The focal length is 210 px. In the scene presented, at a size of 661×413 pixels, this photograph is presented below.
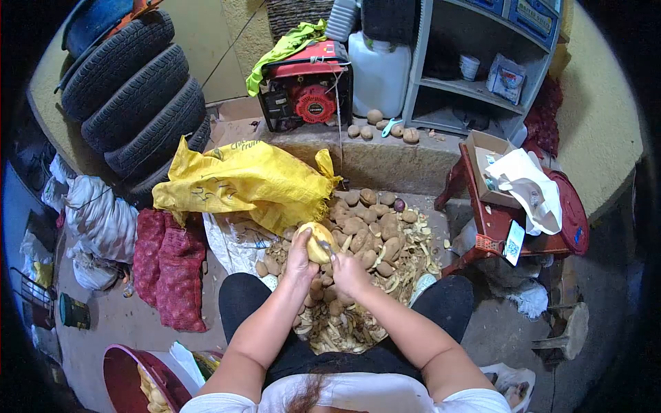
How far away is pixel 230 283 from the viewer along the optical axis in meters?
0.435

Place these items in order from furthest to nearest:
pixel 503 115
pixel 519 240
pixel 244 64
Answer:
pixel 244 64 > pixel 503 115 > pixel 519 240

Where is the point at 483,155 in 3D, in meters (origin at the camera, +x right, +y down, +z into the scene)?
(0.581, -0.203, 0.612)

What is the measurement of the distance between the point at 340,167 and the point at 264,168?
38.6 cm

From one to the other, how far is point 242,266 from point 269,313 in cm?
55.3

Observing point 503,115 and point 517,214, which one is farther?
point 503,115

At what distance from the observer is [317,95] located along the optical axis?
2.365ft

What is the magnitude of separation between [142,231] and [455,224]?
1.708 m

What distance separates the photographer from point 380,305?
349 millimetres

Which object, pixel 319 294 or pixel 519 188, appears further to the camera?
pixel 319 294

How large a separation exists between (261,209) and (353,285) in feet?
1.882

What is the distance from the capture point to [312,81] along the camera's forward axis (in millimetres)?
702

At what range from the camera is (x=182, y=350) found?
45.9cm

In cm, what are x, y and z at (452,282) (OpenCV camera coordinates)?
(27.5, 16.0, 38.8)

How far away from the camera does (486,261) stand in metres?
0.736

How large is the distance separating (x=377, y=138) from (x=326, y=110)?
0.236m

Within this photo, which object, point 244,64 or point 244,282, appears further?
point 244,64

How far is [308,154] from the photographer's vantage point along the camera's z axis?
0.898m

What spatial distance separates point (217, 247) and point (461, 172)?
40.35 inches

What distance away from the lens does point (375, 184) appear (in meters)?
1.038

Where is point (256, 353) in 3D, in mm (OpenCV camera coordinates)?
(-125, 251, 293)

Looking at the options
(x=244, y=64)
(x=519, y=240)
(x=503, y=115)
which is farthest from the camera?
(x=244, y=64)

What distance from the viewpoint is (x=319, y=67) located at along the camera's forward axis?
0.595 m
